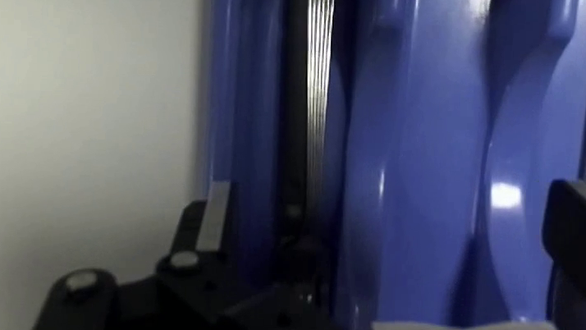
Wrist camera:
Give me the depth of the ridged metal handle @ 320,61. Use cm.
26.4 cm
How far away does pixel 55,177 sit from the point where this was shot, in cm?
28.9 cm
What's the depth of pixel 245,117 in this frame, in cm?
25.4 cm
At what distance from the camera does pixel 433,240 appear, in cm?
28.6 cm
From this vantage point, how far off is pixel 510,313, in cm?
27.1 cm
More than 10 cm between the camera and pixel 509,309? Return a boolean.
True
